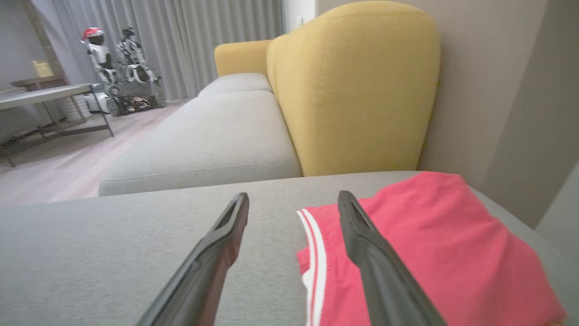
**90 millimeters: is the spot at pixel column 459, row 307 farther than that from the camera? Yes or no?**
Yes

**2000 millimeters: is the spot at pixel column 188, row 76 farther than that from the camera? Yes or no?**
Yes

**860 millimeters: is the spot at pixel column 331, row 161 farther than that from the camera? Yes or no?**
No

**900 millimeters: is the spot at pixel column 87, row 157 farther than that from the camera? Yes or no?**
Yes

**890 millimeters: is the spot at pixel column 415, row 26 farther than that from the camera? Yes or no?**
No

